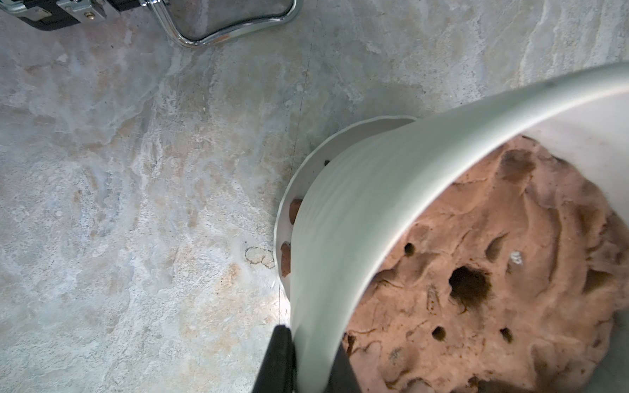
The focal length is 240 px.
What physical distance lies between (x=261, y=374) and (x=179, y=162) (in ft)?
0.636

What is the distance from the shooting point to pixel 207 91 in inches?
8.04

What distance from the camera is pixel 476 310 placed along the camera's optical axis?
11.7 cm

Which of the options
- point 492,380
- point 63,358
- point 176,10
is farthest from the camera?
point 63,358

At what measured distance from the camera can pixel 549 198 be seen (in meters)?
0.108

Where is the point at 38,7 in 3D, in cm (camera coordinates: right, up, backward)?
(-18.4, 11.8, -15.3)

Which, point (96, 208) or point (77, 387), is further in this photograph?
point (77, 387)

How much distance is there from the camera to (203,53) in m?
0.200

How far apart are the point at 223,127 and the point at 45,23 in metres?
0.137

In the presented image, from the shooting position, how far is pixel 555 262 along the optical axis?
111 millimetres

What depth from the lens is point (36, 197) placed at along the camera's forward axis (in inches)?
7.79

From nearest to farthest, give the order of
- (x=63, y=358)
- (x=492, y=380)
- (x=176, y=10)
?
(x=492, y=380)
(x=176, y=10)
(x=63, y=358)

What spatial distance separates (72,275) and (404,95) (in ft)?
1.141

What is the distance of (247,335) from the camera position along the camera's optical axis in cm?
24.4

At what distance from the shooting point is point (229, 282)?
0.763ft

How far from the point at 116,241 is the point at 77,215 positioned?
0.123 ft

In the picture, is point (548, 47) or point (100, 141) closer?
point (100, 141)

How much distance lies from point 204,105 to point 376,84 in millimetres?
156

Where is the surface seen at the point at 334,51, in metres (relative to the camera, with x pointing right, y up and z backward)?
(0.017, 0.120, -0.214)

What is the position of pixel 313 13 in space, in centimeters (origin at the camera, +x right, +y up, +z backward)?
(-0.2, 14.8, -20.7)

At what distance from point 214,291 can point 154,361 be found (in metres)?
0.096

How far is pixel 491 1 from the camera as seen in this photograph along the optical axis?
22.5 cm
